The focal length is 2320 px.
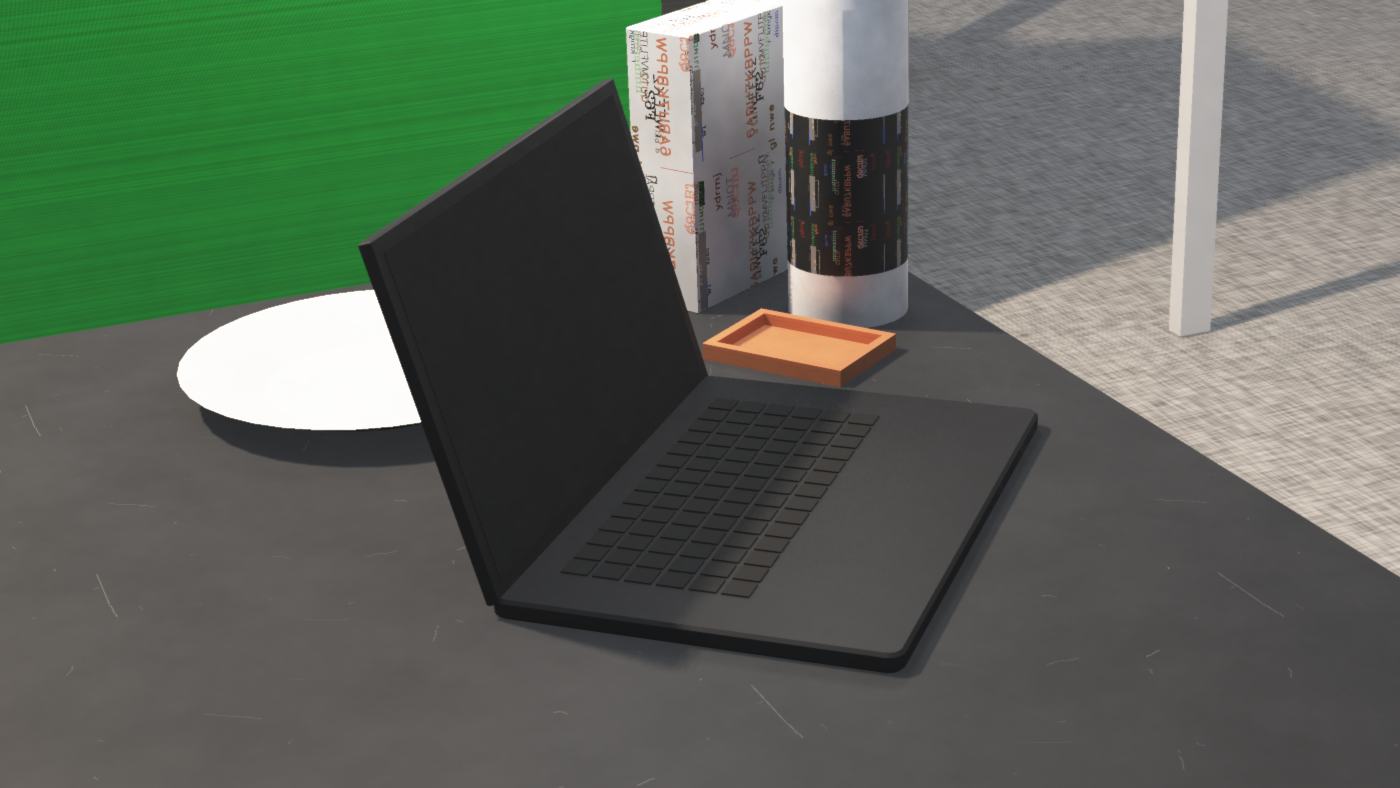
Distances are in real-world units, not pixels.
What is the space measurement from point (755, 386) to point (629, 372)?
0.386ft

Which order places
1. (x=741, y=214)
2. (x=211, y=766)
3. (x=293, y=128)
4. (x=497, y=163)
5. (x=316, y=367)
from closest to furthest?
(x=211, y=766), (x=497, y=163), (x=316, y=367), (x=741, y=214), (x=293, y=128)

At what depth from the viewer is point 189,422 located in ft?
5.088

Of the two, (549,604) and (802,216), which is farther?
(802,216)

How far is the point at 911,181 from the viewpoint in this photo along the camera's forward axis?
4187mm

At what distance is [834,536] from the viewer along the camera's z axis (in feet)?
4.365

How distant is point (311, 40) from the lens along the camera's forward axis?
6.805 feet

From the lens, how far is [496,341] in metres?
1.315

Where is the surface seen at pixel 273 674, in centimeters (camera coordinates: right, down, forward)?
(-22.5, 14.8, 122.6)

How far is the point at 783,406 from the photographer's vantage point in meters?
1.509

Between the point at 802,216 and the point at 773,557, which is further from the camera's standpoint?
the point at 802,216

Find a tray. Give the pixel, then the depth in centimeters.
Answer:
[800,347], 163.4 centimeters

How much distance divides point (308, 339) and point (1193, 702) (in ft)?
2.461

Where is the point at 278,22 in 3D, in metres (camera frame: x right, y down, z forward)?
(-0.373, -0.329, 2.057)

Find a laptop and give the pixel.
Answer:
[652, 444]

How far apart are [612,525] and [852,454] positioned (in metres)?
0.173

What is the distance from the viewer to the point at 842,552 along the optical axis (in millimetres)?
1311

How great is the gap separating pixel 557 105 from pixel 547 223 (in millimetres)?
814

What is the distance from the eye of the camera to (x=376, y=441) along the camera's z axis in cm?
151.1
